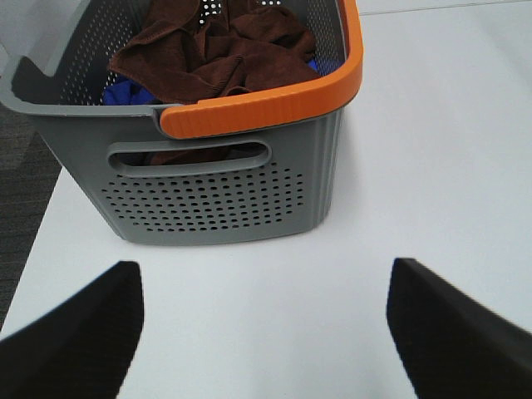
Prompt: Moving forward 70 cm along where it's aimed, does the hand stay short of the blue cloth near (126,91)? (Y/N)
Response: N

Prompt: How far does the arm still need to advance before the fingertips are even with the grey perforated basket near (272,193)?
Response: approx. 22.5 cm

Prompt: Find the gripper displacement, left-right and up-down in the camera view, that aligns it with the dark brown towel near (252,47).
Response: left by 0.8 cm, then up by 4.8 cm

